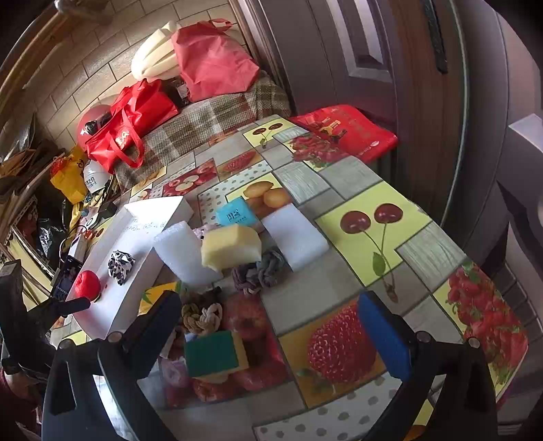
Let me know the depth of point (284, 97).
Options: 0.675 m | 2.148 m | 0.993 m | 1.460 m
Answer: 0.675 m
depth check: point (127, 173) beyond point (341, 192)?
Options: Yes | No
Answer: Yes
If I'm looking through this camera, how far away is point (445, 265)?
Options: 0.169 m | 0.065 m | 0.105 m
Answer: 0.169 m
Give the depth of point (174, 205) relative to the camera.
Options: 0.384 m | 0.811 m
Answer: 0.384 m
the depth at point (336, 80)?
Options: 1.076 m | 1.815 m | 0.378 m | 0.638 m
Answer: 0.638 m
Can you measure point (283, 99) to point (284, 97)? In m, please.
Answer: 0.010 m
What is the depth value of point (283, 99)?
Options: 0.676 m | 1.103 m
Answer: 0.676 m
